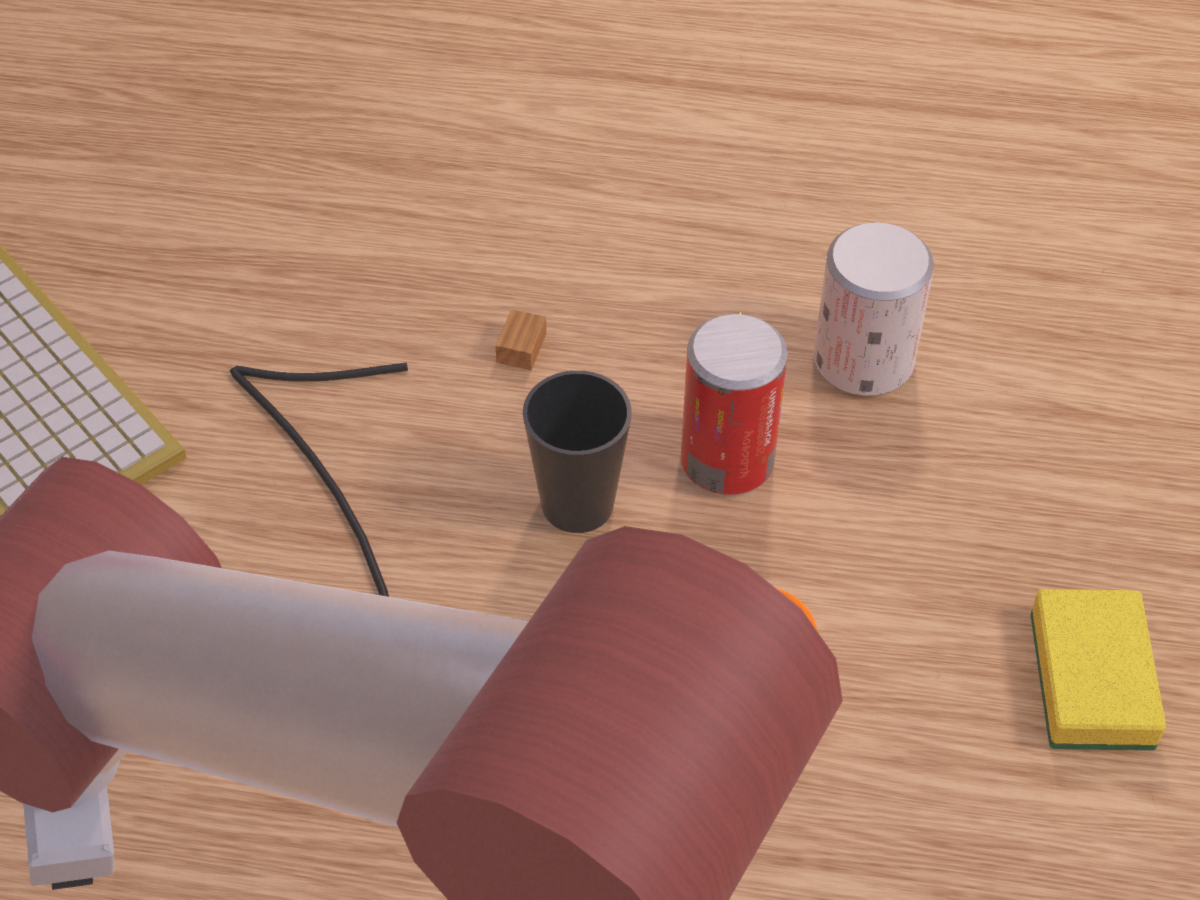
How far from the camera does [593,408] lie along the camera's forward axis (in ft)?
4.41

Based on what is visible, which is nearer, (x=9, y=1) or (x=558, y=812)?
(x=558, y=812)

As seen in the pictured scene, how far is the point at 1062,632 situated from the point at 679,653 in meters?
0.71

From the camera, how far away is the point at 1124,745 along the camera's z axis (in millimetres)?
1260

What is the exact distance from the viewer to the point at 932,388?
1.45 m

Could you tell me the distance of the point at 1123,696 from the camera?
1255mm

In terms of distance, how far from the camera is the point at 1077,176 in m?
1.59

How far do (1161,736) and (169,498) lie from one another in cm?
68.0

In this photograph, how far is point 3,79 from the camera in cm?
165.0

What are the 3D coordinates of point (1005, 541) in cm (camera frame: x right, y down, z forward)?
(27.7, 6.3, 136.4)

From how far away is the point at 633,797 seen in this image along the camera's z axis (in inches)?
23.74

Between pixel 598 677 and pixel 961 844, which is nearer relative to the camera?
pixel 598 677

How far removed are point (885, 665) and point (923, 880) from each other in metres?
0.15

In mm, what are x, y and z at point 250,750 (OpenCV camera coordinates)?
(-129, 111, 737)

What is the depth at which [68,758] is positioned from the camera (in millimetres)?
828

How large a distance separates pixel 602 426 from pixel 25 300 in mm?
454

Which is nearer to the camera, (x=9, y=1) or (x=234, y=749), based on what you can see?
(x=234, y=749)
